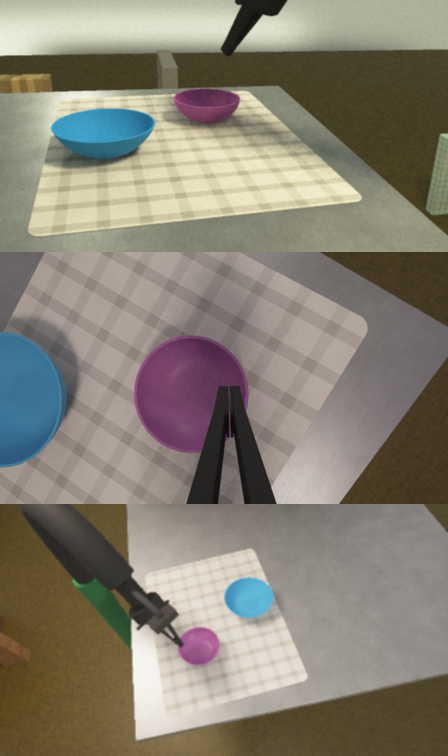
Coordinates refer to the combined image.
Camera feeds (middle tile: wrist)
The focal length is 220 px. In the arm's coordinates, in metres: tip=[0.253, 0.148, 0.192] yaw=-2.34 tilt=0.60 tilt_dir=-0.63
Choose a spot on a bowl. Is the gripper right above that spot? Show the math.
Bowl: at (184, 390)
Spot straight below the gripper: (237, 390)
Error right in the picture: about -0.064 m
Error up in the picture: about 0.000 m
Picture right, in the arm's axes = (cos(yaw), sin(yaw)) = (cos(-2.34), sin(-2.34)) = (-0.696, -0.718)
Picture up, in the arm's axes = (-sin(yaw), cos(yaw)) = (0.718, -0.696)
Move = error right * picture right + error up * picture up = -0.064 * (-0.696, -0.718) + 0.000 * (0.718, -0.696) = (0.045, 0.046) m
Goal = tip + move = (0.253, 0.148) + (0.045, 0.046) = (0.298, 0.194) m
Length of the move = sqrt(0.045^2 + 0.046^2) = 0.064 m
Lined up (within 0.02 m)? 0.064 >= 0.02, so no
